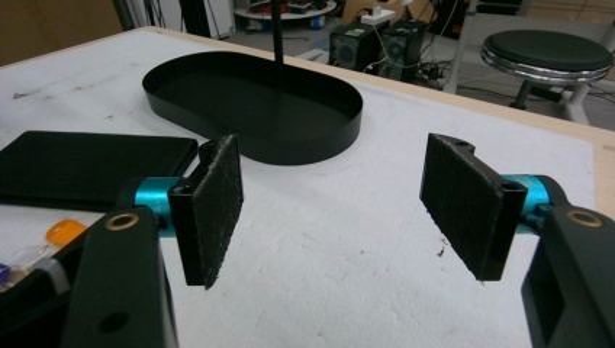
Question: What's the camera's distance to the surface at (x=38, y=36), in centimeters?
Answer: 146.5 centimeters

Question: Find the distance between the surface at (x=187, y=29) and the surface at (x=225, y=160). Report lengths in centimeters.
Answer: 155.7 centimeters

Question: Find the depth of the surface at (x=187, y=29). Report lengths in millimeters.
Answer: 1415 millimeters

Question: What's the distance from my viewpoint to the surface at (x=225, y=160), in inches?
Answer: 3.7 inches

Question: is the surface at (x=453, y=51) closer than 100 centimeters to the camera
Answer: No

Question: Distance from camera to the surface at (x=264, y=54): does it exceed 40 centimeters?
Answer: Yes

